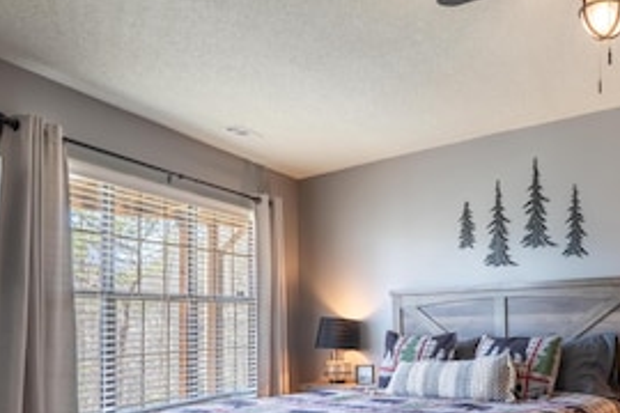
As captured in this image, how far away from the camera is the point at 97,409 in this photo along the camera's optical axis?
3951 mm

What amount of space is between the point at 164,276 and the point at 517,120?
261cm

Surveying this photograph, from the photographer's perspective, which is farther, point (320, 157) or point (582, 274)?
point (320, 157)

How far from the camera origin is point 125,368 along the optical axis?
4.13 m

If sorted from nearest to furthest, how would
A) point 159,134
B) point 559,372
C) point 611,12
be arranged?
1. point 611,12
2. point 559,372
3. point 159,134

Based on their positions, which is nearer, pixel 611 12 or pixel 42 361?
pixel 611 12

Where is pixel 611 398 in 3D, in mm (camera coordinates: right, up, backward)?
(1800, -1135, -3344)

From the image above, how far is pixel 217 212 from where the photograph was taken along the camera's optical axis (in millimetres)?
4901

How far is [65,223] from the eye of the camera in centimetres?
373

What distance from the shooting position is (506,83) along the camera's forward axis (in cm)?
356

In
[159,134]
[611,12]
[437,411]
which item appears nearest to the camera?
[611,12]

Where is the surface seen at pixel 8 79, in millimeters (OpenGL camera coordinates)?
(-1494, 608, -3760)

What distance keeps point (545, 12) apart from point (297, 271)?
346 cm

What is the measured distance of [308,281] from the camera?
5.65 meters

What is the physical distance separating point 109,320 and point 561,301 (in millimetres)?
2868

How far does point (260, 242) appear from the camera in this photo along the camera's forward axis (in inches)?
201

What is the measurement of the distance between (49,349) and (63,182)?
0.91m

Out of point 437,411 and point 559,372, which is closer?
point 437,411

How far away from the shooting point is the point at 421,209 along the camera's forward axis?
4.92 m

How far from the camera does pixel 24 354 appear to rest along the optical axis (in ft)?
11.1

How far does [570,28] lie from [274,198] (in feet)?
9.56

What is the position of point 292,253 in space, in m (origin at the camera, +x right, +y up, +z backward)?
(-0.11, -0.44, -5.66)

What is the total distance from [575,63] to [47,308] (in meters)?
3.05
